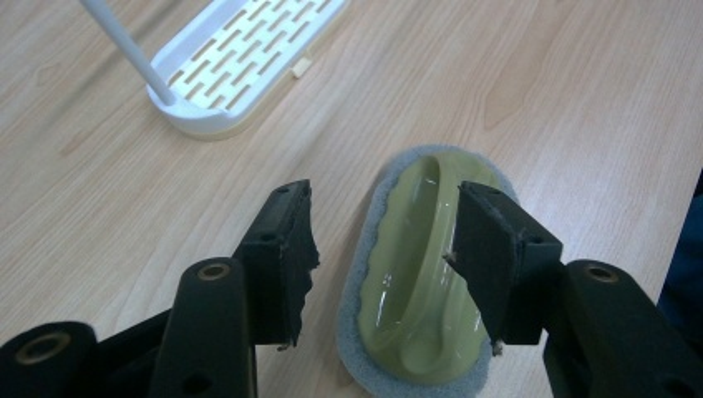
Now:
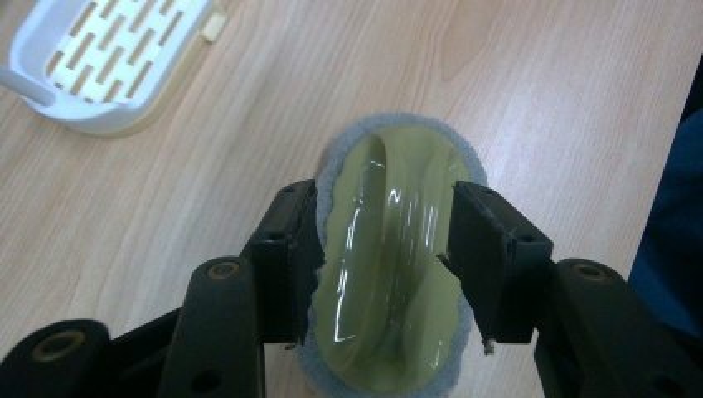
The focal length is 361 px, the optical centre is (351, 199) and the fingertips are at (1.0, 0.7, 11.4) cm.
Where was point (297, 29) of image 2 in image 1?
[367, 76]
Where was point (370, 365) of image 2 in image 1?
[406, 349]
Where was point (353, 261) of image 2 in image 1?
[400, 260]
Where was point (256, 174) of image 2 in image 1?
[318, 184]
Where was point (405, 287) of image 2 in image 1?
[444, 291]
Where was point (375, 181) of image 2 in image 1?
[426, 195]
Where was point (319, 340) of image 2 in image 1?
[361, 326]
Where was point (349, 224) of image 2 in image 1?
[400, 229]
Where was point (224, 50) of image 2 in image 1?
[306, 85]
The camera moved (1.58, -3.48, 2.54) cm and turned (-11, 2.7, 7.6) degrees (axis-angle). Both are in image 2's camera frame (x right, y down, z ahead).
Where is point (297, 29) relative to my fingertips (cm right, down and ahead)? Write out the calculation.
Match in image 1: (367, 76)
Lens distortion: small
With the camera's turn undone = (367, 76) rotated by (11, -2.7, -7.6) degrees = (328, -8)
Disparity in y = -8 - 29 = -37 px
Pixels from centre = -8 - 199 = -207 px
Depth = (focal length * move down - pixels from centre * move ahead) / disparity = (361 * (-3.48) - (-207) * 2.54) / (-37) = (-1256.28 - (-525.78)) / (-37) = -730.5 / (-37) = 19.7 cm
Right of the camera = (x - centre x) * depth / focal length = (297 - 351) * 19.7 / 361 = -2.9 cm
Down from the camera = (y - centre y) * depth / focal length = (29 - 199) * 19.7 / 361 = -9.3 cm
From the fingertips = (right, down, depth) - fingertips = (-2.9, -9.3, 19.7) - (1.0, 0.7, 11.4) = (-3.9, -10.0, 8.3) cm
Would the fingertips close on that exact spot? no
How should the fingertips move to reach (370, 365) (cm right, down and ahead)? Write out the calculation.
Match in image 1: (406, 349)
Lens distortion: small
With the camera's turn undone = (406, 349) rotated by (11, -2.7, -7.6) degrees = (400, 266)
Disparity in y = 266 - 365 = -99 px
Pixels from centre = 266 - 199 = 67 px
Depth = (focal length * move down - pixels from centre * move ahead) / disparity = (361 * (-3.48) - 67 * 2.54) / (-99) = (-1256.28 - 170.18) / (-99) = -1426.46 / (-99) = 14.4 cm
Right of the camera = (x - centre x) * depth / focal length = (370 - 351) * 14.4 / 361 = 0.8 cm
Down from the camera = (y - centre y) * depth / focal length = (365 - 199) * 14.4 / 361 = 6.6 cm
From the fingertips = (right, down, depth) - fingertips = (0.8, 6.6, 14.4) - (1.0, 0.7, 11.4) = (-0.2, 5.9, 3.0) cm
Would the fingertips close on that exact spot? no
